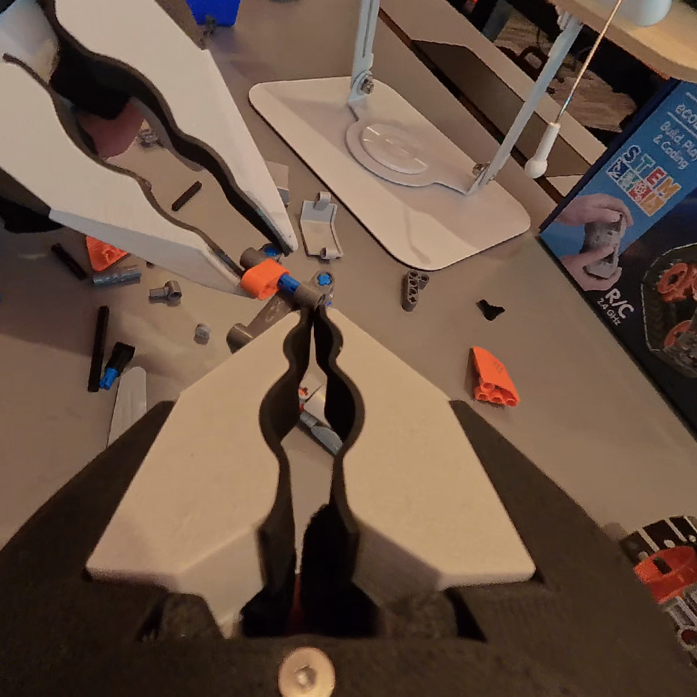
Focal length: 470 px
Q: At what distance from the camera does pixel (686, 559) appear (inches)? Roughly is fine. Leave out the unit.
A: 9
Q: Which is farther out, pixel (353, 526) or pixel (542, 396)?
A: pixel (542, 396)
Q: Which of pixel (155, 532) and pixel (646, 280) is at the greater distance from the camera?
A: pixel (646, 280)
